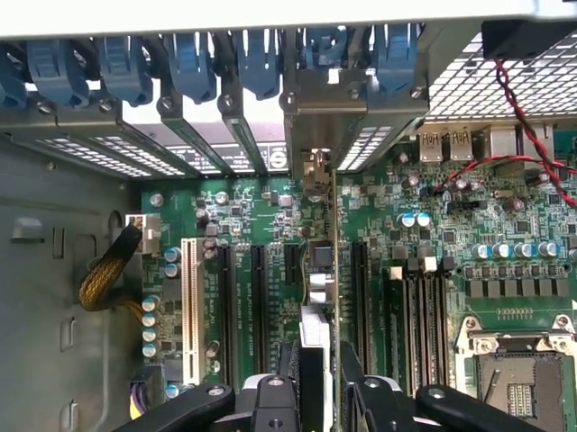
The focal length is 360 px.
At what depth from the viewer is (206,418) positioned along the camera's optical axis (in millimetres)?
92

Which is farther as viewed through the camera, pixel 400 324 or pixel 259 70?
pixel 400 324

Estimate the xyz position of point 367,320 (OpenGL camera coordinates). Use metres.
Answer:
(0.048, -0.061, -0.215)

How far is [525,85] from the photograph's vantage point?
14.6 cm

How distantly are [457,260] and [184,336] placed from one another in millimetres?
173

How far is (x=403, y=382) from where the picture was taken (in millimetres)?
214

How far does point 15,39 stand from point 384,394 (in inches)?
4.98

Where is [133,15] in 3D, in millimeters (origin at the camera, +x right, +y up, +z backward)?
(-33, 44, -75)

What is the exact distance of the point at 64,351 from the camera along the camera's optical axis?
0.526ft

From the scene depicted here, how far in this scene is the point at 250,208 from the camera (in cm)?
22.6

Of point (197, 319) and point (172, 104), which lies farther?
point (197, 319)

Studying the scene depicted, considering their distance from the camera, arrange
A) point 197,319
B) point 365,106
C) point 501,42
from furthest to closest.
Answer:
point 197,319
point 365,106
point 501,42

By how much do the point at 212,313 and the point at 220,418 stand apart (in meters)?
0.130

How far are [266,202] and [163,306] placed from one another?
0.301 ft

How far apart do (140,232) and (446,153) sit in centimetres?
18.0

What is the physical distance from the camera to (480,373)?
21.4 centimetres

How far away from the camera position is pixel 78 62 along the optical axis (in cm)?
10.8

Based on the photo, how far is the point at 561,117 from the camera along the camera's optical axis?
0.615 feet

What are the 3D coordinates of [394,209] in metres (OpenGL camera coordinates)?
(0.067, 0.007, -0.223)

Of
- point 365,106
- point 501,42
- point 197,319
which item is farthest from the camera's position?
point 197,319

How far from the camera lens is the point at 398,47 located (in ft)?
0.327

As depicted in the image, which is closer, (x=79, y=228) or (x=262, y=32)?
(x=262, y=32)

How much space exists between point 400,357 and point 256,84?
7.22 inches
